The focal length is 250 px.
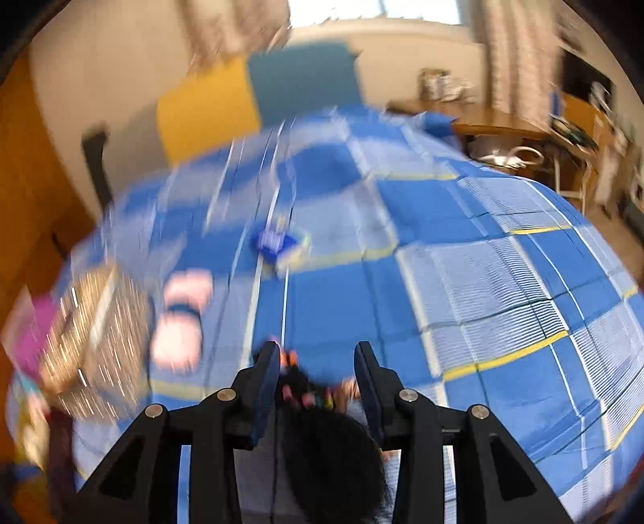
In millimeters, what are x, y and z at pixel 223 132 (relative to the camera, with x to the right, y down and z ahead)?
(-325, -527, 713)

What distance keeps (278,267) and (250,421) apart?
234 mm

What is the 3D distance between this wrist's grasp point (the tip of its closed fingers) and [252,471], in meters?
0.129

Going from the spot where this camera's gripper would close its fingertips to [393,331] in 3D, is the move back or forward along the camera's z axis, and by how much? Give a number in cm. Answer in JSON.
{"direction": "forward", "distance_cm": 8.8}

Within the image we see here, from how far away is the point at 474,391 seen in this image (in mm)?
159

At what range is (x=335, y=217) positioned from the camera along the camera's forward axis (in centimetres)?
35.3

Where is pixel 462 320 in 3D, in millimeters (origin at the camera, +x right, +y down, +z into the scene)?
(140, 37, 204)

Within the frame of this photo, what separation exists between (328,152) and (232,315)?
1.121ft

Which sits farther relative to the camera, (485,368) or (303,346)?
(303,346)

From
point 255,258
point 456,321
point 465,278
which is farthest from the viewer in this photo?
point 255,258

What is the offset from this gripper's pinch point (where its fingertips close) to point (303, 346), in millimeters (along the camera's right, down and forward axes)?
(-13, 25, 100)

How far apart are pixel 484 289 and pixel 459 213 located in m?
0.138

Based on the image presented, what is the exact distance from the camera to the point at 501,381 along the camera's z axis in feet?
0.509

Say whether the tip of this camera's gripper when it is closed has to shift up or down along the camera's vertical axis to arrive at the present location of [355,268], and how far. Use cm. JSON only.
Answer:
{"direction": "up", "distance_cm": 5.2}

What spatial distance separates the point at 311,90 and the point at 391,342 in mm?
838

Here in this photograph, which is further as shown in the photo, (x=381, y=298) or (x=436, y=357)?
(x=381, y=298)

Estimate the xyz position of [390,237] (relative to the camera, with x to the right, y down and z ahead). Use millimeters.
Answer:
(93, -55, 297)

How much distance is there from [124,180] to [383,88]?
4.077ft

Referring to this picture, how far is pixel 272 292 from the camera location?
28.4 cm

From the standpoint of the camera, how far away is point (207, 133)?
2.323ft

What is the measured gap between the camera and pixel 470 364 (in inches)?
6.89

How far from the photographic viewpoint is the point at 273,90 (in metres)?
0.649

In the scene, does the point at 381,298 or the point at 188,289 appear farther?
the point at 188,289

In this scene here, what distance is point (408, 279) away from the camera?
251mm

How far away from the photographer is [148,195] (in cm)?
56.7

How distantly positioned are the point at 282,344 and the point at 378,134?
0.502 metres

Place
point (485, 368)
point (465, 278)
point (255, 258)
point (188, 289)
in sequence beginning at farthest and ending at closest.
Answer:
1. point (255, 258)
2. point (188, 289)
3. point (465, 278)
4. point (485, 368)
